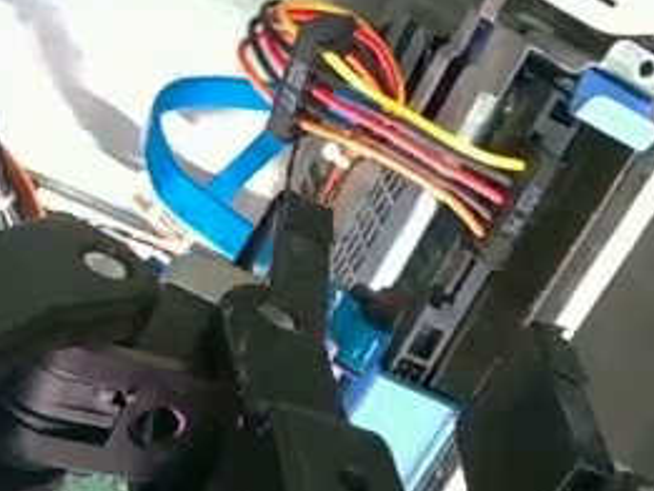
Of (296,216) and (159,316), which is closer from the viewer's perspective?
(159,316)

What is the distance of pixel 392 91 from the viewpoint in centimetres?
24.8

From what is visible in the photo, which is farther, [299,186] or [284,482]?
[299,186]

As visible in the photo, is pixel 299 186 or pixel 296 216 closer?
pixel 296 216

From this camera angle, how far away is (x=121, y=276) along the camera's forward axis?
4.51 inches

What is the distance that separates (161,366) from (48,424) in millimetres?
14

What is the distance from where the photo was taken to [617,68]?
190mm

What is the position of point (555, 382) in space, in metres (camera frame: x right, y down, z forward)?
(0.033, 0.020, 0.144)

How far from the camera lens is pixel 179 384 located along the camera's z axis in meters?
0.11

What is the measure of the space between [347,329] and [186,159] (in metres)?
0.20

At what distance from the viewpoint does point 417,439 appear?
21.6 cm

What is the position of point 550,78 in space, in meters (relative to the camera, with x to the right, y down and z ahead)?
(0.045, -0.033, 0.204)

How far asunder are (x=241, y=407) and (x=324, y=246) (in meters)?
0.05

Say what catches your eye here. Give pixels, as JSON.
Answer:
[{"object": "disk", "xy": [394, 434]}]

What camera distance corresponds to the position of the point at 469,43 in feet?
0.78

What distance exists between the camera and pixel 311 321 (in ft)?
0.41

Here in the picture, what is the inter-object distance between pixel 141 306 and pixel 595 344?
0.739 feet

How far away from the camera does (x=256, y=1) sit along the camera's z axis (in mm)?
339
